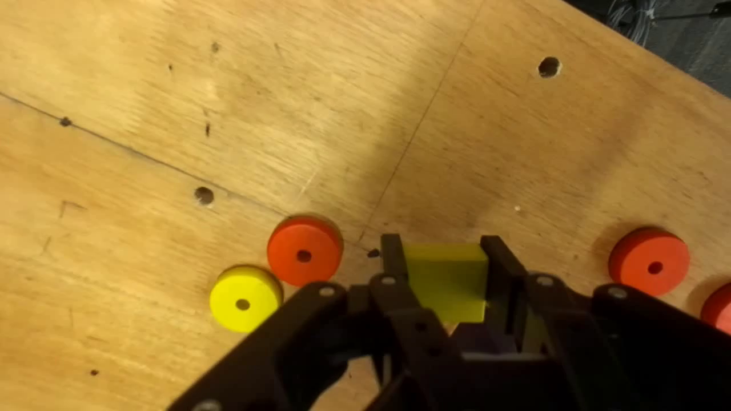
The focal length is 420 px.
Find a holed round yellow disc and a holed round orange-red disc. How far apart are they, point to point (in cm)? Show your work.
Holed round yellow disc: pixel (246, 289), depth ≈ 20.7 cm
Holed round orange-red disc: pixel (292, 251), depth ≈ 19.9 cm
Difference in the image plane ≈ 3.1 cm
Depth difference = 20.7 - 19.9 = 0.8 cm
Total distance = √(difference in the image plane² + depth difference²) = √(3.1² + 0.8²) = 3.2 cm
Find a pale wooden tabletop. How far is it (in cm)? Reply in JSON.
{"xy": [142, 68], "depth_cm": 17.8}
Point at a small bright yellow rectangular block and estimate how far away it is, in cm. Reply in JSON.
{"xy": [446, 279], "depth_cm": 15.3}
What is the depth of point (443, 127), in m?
0.187
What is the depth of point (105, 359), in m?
0.233
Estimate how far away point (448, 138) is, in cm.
18.9
